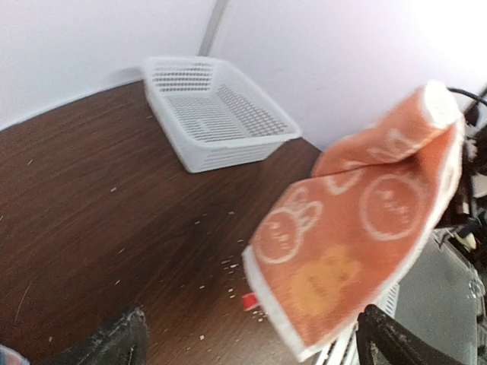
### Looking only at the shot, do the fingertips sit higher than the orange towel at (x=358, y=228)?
no

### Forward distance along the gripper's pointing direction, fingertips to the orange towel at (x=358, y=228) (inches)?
3.2

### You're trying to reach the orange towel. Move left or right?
right

